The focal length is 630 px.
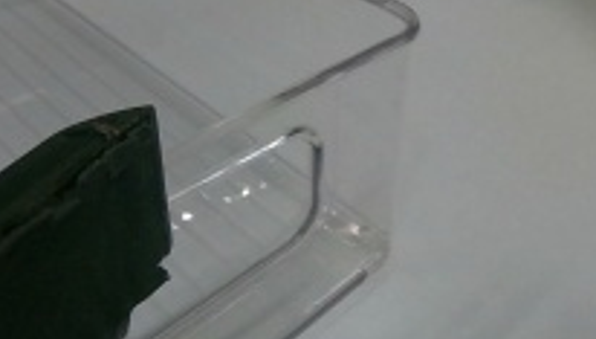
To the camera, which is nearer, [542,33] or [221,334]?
[221,334]

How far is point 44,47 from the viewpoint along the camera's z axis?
0.901 feet

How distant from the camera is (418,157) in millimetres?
220

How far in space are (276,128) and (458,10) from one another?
0.679 ft

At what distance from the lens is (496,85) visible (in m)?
0.251

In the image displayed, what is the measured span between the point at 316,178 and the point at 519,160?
0.358 ft

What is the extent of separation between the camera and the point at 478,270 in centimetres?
18.3

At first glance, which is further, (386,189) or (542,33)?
(542,33)

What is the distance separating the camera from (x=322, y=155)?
0.456ft

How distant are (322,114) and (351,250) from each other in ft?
0.205

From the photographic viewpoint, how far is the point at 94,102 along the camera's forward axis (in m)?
0.246

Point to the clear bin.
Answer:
[94, 53]

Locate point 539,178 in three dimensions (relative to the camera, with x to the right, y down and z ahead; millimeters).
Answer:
(84, 4, 210)

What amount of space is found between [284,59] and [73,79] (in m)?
0.107

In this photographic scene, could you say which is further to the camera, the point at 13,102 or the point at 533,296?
the point at 13,102

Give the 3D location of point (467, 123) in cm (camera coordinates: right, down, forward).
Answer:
(6.5, -1.7, 23.3)

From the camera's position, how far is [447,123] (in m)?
0.234

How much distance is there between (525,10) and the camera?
0.299 metres
